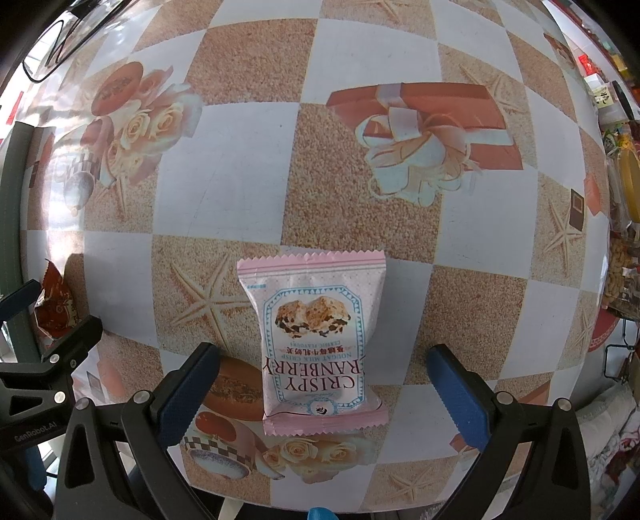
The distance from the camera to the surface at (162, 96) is 9 centimeters.
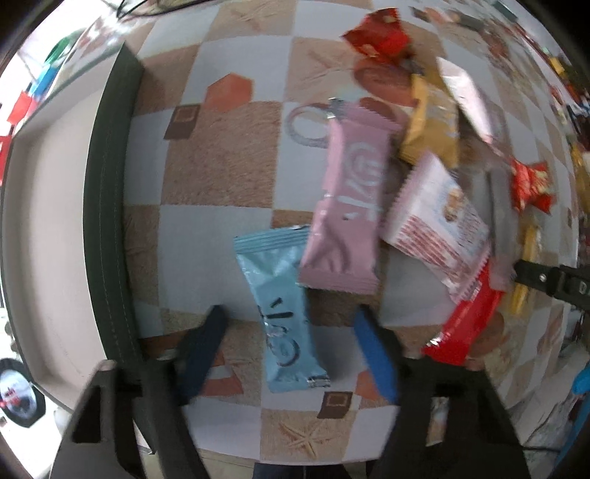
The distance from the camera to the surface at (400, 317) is 10 centimeters.
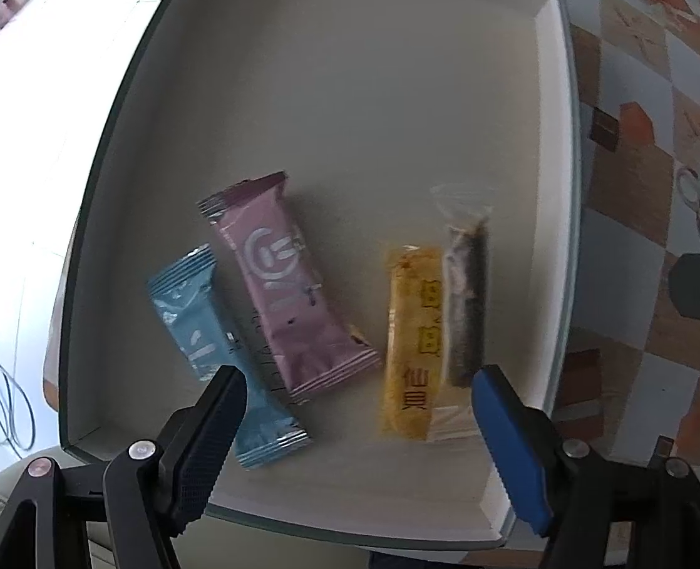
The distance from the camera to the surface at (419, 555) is 17 centimeters.
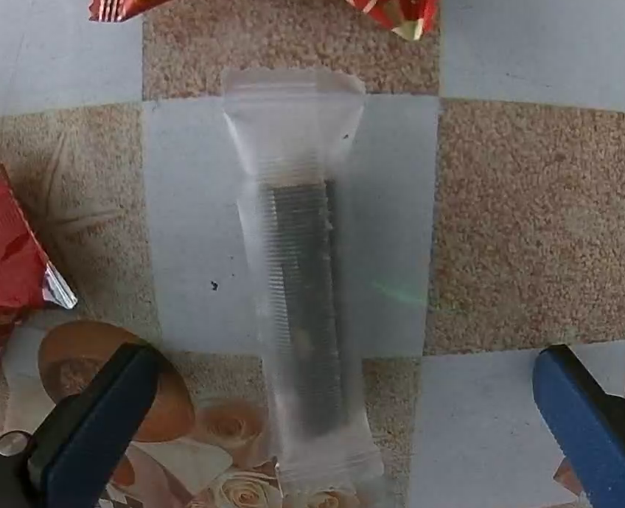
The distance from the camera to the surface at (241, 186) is 10 centimeters.
